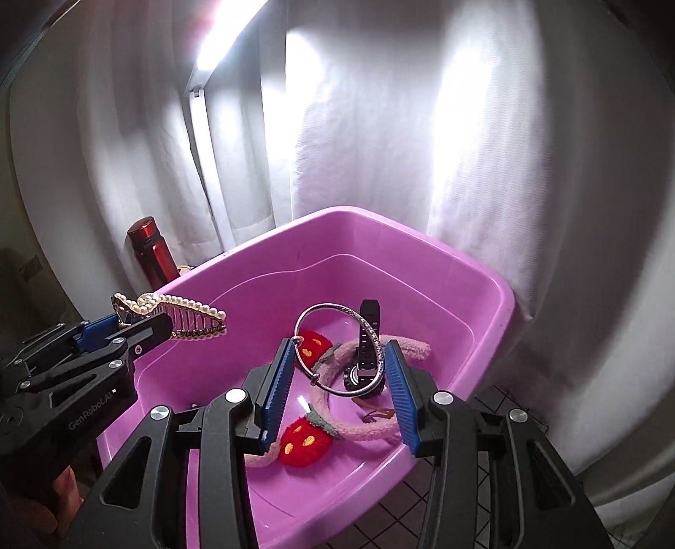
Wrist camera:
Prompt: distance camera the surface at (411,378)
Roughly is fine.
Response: 9 cm

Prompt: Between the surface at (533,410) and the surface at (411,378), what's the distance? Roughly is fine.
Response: 35 cm

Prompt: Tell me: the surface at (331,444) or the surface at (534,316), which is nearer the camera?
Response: The surface at (534,316)

